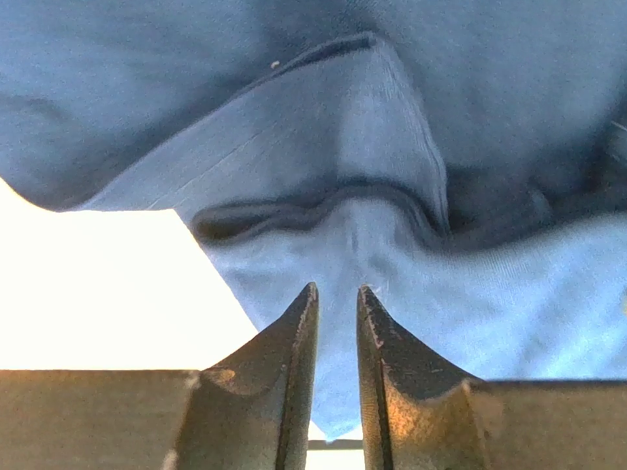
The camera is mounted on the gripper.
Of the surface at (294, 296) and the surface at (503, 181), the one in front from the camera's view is the surface at (503, 181).
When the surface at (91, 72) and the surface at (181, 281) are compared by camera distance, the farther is the surface at (181, 281).
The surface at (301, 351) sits 9.2 cm from the camera.
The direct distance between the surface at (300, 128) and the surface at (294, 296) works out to 8.8 cm.
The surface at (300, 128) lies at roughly 14.5 cm from the camera.
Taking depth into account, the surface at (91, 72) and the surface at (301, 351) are 10.9 cm apart.
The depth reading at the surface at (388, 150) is 14.8 cm.
